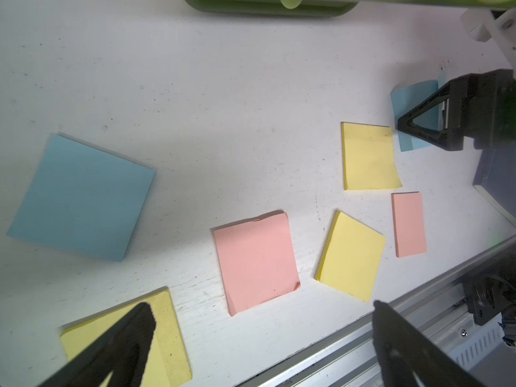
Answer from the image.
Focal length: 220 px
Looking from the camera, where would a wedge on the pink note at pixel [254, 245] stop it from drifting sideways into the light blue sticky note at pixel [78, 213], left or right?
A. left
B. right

A. left

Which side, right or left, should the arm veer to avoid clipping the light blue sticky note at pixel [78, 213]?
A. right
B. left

A. right

